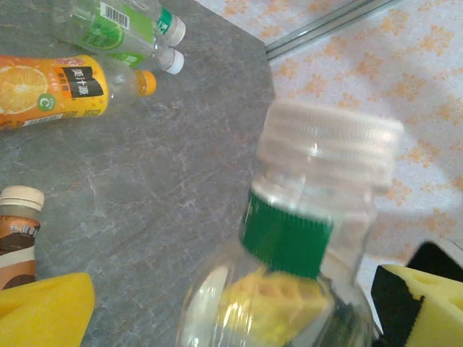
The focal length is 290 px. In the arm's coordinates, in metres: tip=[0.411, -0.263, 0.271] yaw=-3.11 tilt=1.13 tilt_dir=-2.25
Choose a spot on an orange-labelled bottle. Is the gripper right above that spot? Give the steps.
Orange-labelled bottle: at (58, 87)
Going straight down, the gripper lands at: (15, 271)
Gap right in the image ≈ 0.001 m
Gap up in the image ≈ 0.156 m
Image right, in the arm's axes = (cos(yaw), sin(yaw)) = (cos(-3.11), sin(-3.11)) = (-1.000, -0.032)
Image up, in the arm's axes = (-sin(yaw), cos(yaw)) = (0.032, -1.000)
Move = gap right × image right + gap up × image up = 0.001 × (-1.000, -0.032) + 0.156 × (0.032, -1.000) = (0.004, -0.156) m
New position = tip + move = (0.411, -0.263) + (0.004, -0.156) = (0.415, -0.419) m
Distance to move = √(0.004² + (-0.156)²) = 0.156 m
Lined up (within 0.02 m)? 0.156 ≥ 0.02, so no
